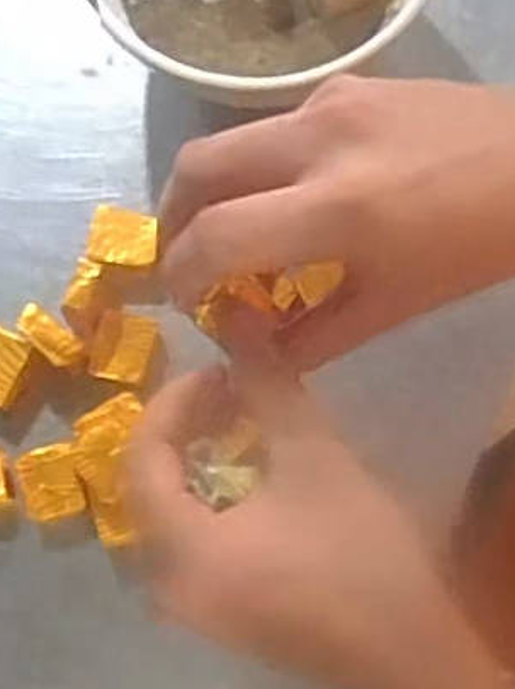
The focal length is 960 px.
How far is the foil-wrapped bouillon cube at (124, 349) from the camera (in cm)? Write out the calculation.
Edge pixels: (124, 309), (124, 388)
Real span ≈ 3.4 cm
Apparent span = 388 − 309 = 79 px
Depth = focal length × real span ÷ apparent span = 960 × 3.4 ÷ 79 = 41.3 cm
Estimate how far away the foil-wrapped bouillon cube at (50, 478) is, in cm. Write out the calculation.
Edge pixels: (40, 446), (58, 524)
Real span ≈ 3.4 cm
Apparent span = √((58 − 40)² + (524 − 446)²) = 80 px
Depth = focal length × real span ÷ apparent span = 960 × 3.4 ÷ 80 = 40.8 cm
